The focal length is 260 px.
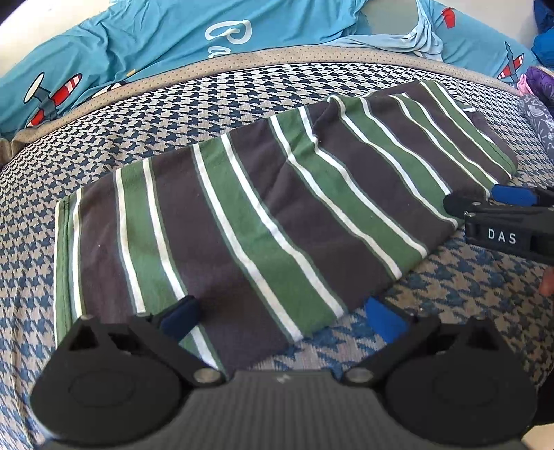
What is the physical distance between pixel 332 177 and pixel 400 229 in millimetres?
69

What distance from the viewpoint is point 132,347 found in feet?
0.253

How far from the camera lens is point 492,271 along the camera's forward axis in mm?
162

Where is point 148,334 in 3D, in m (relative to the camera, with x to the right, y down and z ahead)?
(-0.045, 0.032, 0.074)

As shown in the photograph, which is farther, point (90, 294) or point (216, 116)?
point (216, 116)

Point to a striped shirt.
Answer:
[277, 207]

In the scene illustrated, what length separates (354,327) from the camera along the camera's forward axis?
5.78 inches

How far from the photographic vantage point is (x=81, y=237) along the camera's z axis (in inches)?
6.69

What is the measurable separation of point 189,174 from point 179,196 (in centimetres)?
2.4

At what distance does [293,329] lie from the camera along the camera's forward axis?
145 mm

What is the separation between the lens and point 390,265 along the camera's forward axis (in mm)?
164

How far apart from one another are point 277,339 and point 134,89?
1.382ft

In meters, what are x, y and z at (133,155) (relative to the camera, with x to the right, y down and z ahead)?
(-0.161, -0.091, 0.237)

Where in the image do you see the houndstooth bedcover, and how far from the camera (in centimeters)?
(155, 110), 28.4 centimeters

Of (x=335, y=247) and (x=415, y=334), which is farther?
(x=335, y=247)

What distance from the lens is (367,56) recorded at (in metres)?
0.358

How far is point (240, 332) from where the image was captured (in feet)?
0.473

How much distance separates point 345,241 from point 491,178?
0.206 meters

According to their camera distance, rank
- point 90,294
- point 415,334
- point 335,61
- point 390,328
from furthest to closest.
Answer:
point 335,61 > point 90,294 > point 390,328 > point 415,334
